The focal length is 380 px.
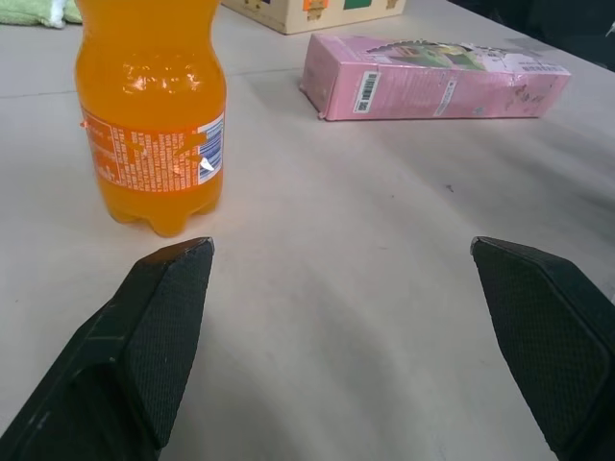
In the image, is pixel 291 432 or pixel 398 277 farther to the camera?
pixel 398 277

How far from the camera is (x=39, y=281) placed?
0.142 metres

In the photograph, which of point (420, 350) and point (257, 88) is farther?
point (257, 88)

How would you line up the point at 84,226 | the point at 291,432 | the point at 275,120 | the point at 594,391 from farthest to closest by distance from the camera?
the point at 275,120
the point at 84,226
the point at 291,432
the point at 594,391

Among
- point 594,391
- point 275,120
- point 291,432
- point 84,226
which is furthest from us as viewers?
point 275,120

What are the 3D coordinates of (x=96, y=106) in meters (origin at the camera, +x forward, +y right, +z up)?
(0.126, -0.071, 0.042)

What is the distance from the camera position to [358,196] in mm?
222

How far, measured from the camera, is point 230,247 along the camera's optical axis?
174 millimetres

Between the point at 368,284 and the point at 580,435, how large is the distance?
0.113 metres

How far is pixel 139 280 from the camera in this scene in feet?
0.233

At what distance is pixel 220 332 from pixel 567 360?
11.0 centimetres

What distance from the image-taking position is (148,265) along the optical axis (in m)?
0.075

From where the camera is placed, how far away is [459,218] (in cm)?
22.4

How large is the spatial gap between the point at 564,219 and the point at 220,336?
228 millimetres

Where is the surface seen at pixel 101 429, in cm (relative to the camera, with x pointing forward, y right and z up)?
(5.7, -3.2, -3.1)

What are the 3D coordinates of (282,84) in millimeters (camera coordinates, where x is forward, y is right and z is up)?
(319, -22, 123)

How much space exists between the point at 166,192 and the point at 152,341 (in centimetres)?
9.7

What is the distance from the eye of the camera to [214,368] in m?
0.131

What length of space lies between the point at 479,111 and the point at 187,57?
291mm

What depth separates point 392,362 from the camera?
0.476 ft

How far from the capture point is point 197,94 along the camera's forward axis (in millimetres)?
138

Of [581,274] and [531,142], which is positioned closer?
[581,274]

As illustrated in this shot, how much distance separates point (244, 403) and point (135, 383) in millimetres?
72
